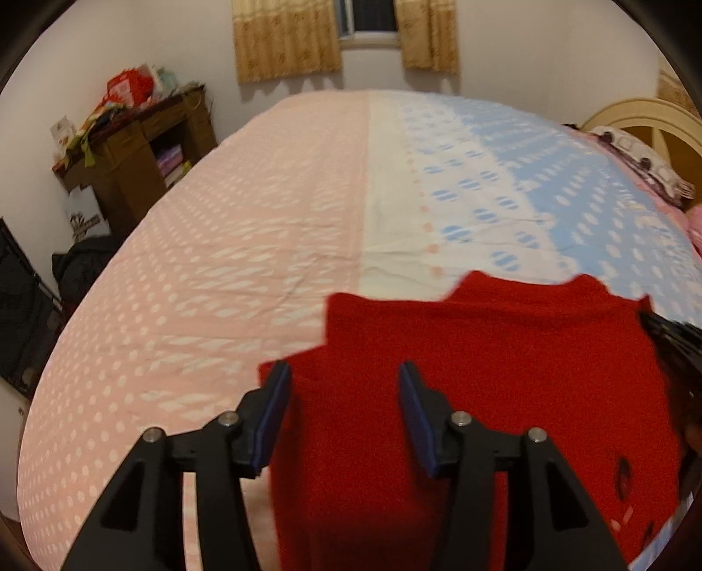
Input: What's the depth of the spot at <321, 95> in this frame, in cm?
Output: Looks like 85.0 centimetres.
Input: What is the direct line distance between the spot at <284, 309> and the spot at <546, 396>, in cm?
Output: About 19.1 centimetres, straight-line.
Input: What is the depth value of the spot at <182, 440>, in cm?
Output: The depth is 6.6 centimetres.
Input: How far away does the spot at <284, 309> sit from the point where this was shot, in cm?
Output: It's 19.8 centimetres away.
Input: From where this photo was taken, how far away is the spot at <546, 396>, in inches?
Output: 4.9 inches.
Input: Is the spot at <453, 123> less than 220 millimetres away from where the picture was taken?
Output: No
